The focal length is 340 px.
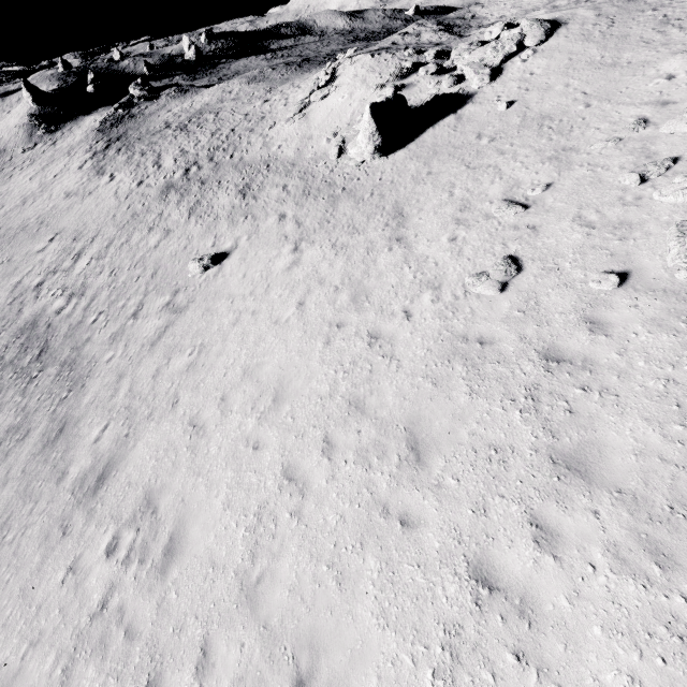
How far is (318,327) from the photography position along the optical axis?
10.8 metres

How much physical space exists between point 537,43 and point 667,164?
12.5m

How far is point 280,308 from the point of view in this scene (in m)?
12.4

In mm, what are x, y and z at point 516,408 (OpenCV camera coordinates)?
(3237, 1213, 6414)

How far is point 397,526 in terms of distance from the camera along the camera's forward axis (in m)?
5.95

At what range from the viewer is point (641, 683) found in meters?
3.77

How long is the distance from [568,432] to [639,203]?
254 inches

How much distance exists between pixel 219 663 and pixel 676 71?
802 inches

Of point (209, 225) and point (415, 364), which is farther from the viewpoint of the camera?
point (209, 225)

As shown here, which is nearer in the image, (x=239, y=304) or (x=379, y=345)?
(x=379, y=345)

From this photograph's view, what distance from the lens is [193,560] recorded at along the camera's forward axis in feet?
23.8

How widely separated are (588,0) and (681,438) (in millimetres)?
25384

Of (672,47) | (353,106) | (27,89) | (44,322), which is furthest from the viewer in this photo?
(27,89)

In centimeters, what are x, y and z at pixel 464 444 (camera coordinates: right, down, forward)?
(225, 189, 639)

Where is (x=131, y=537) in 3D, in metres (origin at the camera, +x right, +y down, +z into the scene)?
(-5.14, 4.69, 8.32)

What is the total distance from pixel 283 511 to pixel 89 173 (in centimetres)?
3885

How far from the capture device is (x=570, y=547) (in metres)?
4.77

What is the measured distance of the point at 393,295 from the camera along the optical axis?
10.2m

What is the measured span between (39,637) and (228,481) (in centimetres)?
509

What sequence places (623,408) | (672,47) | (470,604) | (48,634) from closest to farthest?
(470,604), (623,408), (48,634), (672,47)

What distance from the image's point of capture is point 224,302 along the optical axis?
565 inches

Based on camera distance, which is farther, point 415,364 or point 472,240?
point 472,240

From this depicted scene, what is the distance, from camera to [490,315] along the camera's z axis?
8.17m
